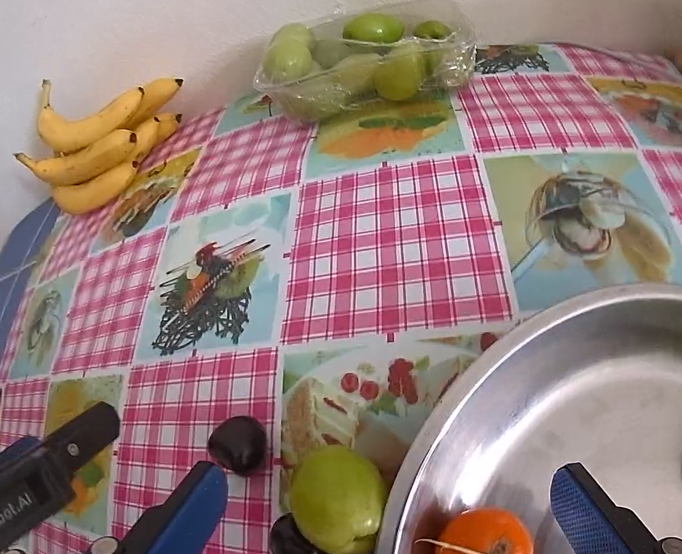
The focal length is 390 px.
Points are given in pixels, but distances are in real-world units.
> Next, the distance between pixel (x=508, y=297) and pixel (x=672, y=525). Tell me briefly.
Pixel (x=508, y=297) and pixel (x=672, y=525) are 0.141m apart.
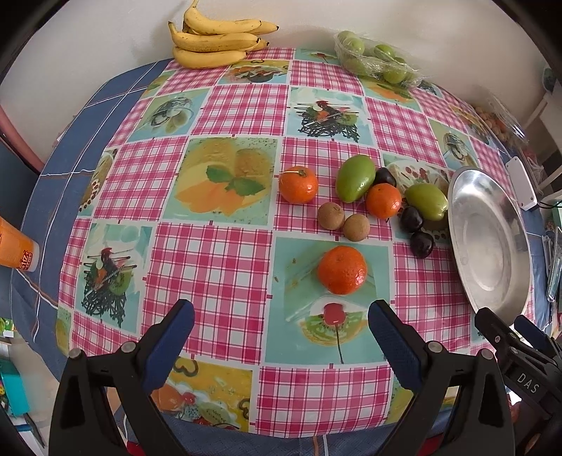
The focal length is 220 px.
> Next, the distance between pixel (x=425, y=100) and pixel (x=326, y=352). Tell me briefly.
Pixel (x=425, y=100) and pixel (x=326, y=352) are 0.483m apart.
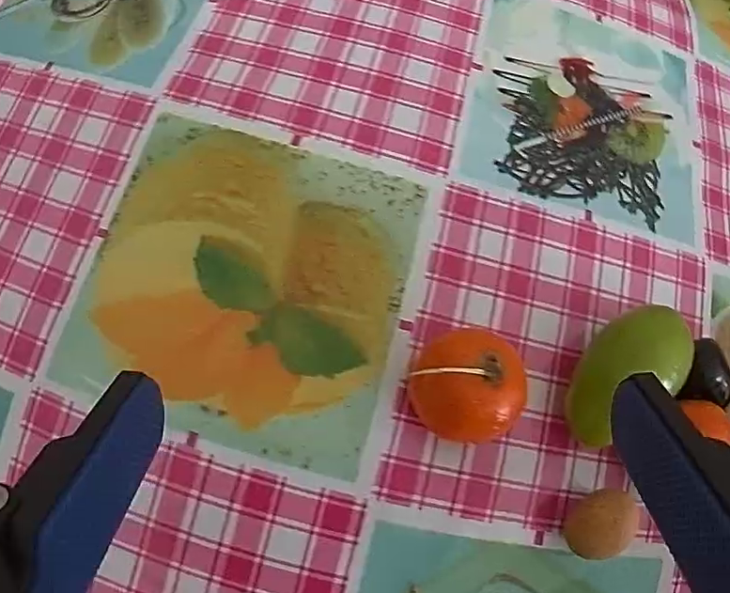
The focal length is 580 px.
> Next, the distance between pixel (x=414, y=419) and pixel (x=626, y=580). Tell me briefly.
Pixel (x=414, y=419) and pixel (x=626, y=580) are 0.105m apart.
